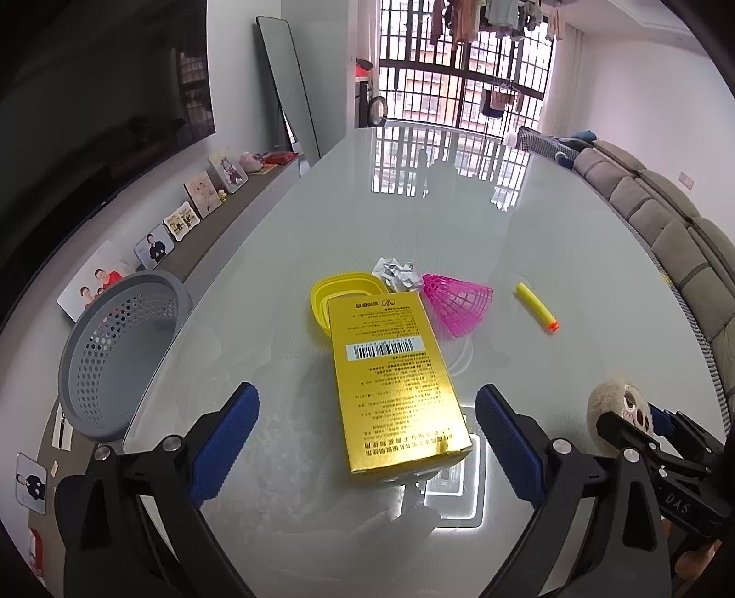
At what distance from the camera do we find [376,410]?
14.0cm

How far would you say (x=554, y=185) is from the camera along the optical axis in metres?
0.621

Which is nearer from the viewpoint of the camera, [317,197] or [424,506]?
[424,506]

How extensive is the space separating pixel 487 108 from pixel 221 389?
146.11 inches

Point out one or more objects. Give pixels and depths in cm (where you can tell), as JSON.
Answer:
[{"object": "crumpled paper ball", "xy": [398, 274], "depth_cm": 27.4}, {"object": "glass table", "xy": [528, 221]}, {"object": "grey sofa", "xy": [680, 239]}, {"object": "grey perforated basket", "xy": [120, 350]}, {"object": "pink mesh cone", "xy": [455, 299]}, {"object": "gold carton", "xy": [395, 382], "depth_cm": 15.1}]

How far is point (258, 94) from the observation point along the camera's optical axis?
4.507ft

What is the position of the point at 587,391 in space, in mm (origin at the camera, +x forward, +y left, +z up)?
(212, -221, -84)

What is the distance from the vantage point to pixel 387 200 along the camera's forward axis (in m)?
0.439

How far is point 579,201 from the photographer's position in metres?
0.567

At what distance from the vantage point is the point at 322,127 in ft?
6.142

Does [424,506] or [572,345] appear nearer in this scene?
[424,506]

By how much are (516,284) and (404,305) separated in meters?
0.203

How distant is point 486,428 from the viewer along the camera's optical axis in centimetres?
9.6

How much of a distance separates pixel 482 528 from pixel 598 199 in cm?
95.7

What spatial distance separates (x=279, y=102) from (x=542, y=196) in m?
1.661

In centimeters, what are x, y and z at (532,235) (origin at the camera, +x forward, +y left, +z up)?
(39.8, -27.2, 11.9)

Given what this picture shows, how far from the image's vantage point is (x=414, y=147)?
683 millimetres

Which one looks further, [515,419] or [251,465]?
[251,465]
